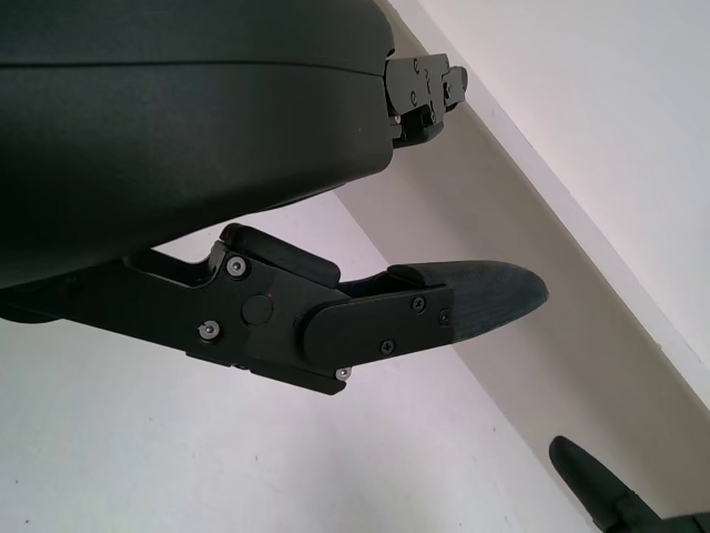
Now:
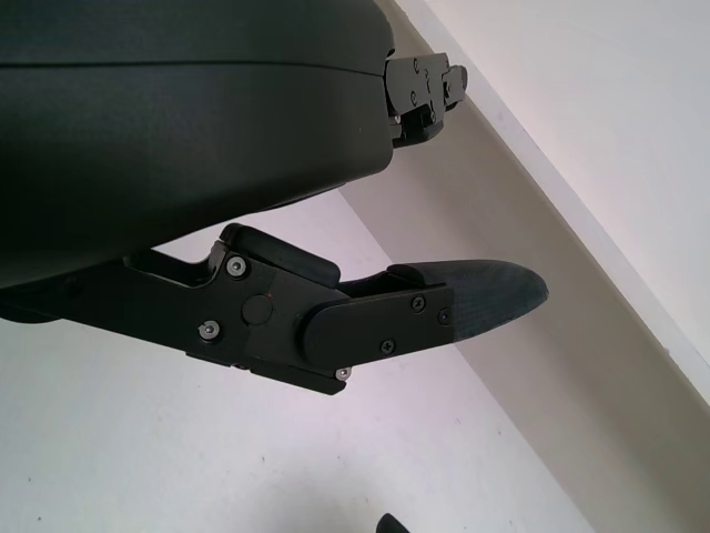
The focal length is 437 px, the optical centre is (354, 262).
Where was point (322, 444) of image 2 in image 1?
[316, 443]
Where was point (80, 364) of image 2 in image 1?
[70, 365]
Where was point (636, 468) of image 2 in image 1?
[629, 463]
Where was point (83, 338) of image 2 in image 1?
[73, 338]
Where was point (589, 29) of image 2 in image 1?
[580, 27]
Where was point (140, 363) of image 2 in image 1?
[131, 364]
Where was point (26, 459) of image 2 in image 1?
[14, 462]
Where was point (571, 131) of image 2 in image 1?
[563, 128]
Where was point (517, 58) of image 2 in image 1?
[509, 55]
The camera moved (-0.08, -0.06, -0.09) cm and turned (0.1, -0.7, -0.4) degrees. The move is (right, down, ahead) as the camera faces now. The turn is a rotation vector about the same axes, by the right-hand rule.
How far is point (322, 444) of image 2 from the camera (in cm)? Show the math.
Match in image 1: (316, 443)
Lens distortion: small
Without the rotation = (316, 443) rotated by (-0.1, 0.7, 0.4) degrees = (320, 443)
Parallax in x = 320 - 322 = -2 px, too small to triangulate
Depth ≈ 25.2 cm
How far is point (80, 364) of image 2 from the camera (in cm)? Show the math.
Match in image 1: (70, 365)
Lens distortion: small
Without the rotation = (70, 365) rotated by (-0.1, 0.7, 0.4) degrees = (77, 363)
Parallax in x = 77 - 80 = -3 px, too small to triangulate
Depth ≈ 18.6 cm
